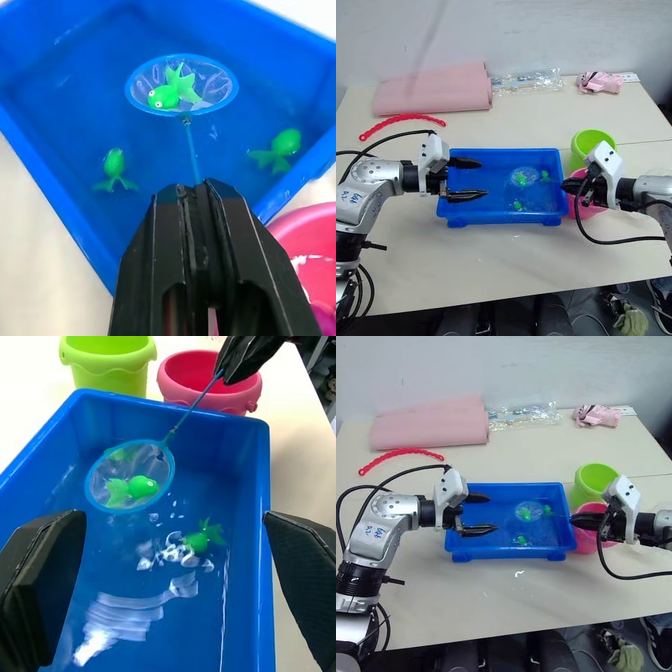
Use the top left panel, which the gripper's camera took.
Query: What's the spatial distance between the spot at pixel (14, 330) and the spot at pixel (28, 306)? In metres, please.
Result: 0.016 m.
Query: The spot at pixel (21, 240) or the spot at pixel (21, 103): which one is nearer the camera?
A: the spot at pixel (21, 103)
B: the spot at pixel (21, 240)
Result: B
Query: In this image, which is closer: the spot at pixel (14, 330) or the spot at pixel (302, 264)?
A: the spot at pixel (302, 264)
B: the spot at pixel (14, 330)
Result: A
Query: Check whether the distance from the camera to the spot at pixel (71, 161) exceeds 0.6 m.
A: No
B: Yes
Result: A
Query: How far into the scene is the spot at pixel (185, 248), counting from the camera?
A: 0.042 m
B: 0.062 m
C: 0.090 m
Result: B
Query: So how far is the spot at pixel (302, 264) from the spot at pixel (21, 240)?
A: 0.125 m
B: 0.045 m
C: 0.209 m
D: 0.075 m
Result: C
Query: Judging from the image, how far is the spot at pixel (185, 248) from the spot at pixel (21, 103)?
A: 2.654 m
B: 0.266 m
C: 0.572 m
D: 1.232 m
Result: B
